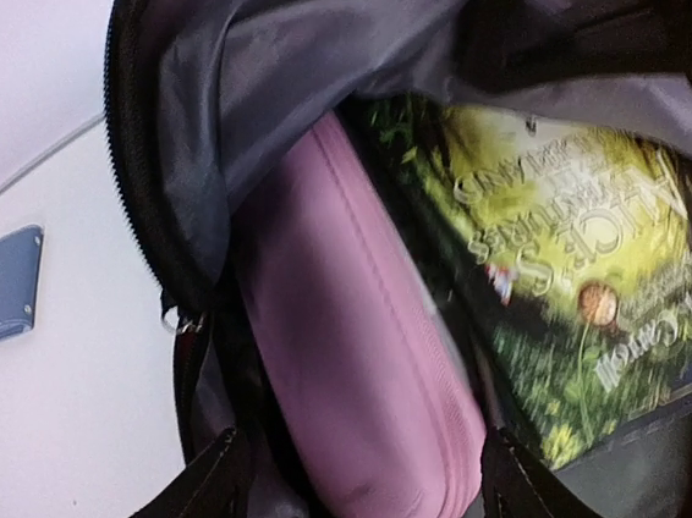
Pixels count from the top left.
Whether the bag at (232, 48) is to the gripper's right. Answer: No
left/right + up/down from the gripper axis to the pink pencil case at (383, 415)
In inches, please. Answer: 0.1 inches right / 0.8 inches down
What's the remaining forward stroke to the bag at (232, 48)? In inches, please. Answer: 1.8 inches
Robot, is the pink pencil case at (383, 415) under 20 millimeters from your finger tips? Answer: No
